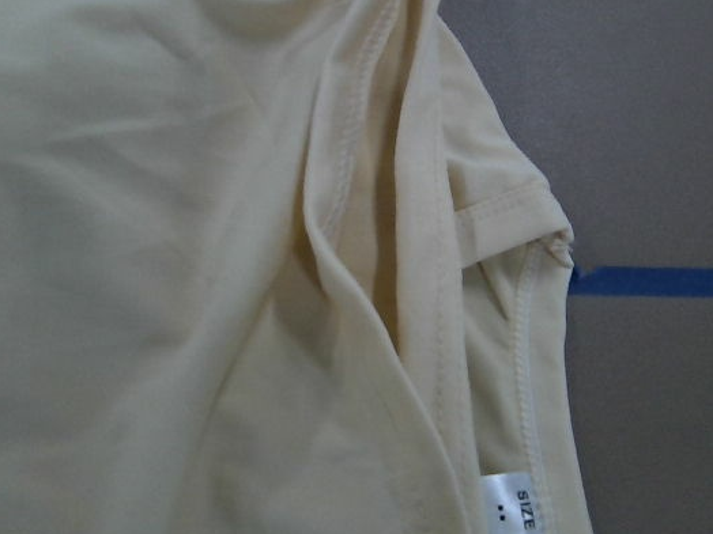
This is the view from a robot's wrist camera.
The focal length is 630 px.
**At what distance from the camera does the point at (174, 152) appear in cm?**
roughly 19.0cm

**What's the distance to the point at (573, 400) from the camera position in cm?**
roughly 19.4cm

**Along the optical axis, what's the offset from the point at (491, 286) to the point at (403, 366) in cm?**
roughly -2.6cm

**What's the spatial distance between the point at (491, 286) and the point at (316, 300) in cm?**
roughly 5.7cm

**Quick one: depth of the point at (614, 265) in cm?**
roughly 20.7cm

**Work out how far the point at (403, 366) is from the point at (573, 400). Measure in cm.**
roughly 6.0cm

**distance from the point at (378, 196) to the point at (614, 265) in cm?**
roughly 8.2cm

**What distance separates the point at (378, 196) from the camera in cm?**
roughly 20.1cm

